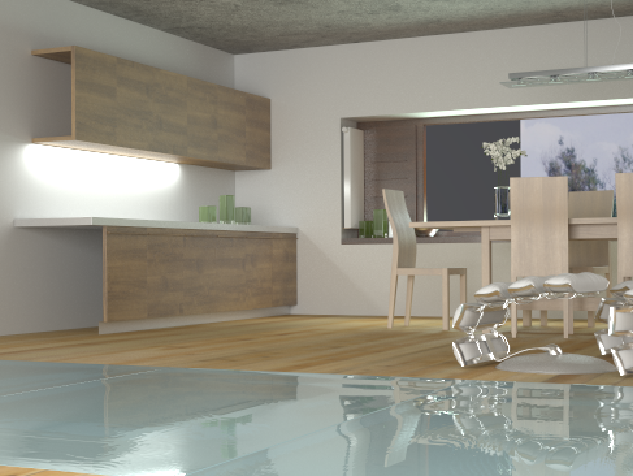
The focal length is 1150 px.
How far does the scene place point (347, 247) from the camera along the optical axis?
10.4m

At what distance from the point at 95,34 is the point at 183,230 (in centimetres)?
167

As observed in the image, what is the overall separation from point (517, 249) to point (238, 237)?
9.48ft

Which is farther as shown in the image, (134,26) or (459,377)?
(134,26)

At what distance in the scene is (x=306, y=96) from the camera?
34.9ft

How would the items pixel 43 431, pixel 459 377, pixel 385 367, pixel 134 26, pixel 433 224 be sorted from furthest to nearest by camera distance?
1. pixel 134 26
2. pixel 433 224
3. pixel 385 367
4. pixel 459 377
5. pixel 43 431

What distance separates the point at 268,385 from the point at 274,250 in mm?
5617

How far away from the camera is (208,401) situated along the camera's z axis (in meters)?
4.12

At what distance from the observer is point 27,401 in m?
4.12

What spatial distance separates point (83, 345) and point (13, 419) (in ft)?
10.6

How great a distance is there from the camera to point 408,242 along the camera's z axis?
8590 mm

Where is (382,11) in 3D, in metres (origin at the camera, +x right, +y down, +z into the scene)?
(0.52, -1.78, 9.11)

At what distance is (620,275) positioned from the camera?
7.13m

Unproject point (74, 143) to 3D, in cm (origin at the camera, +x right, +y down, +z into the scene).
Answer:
(-173, -68, 819)

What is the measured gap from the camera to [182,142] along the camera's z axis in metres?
9.28

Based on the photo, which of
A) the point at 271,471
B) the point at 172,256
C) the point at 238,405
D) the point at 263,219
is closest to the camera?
the point at 271,471

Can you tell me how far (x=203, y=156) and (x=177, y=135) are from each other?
443 mm

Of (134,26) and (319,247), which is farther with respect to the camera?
(319,247)

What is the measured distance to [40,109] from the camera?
820cm

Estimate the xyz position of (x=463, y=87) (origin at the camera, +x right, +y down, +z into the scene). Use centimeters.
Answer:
(126, -129, 1003)

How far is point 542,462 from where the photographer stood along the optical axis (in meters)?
2.88

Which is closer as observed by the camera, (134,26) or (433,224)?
(433,224)

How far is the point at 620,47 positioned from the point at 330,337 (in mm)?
3805
